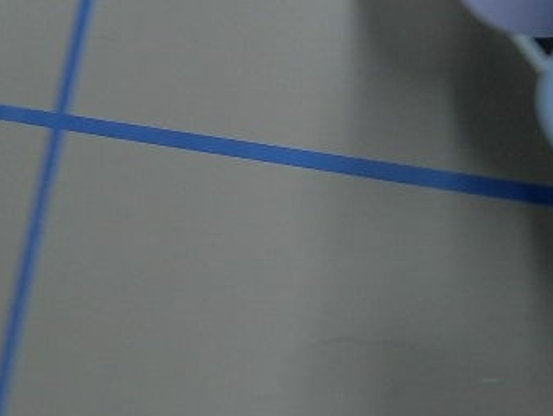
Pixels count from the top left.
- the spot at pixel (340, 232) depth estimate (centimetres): 41
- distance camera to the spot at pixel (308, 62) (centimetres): 43
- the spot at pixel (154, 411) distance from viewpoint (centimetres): 42
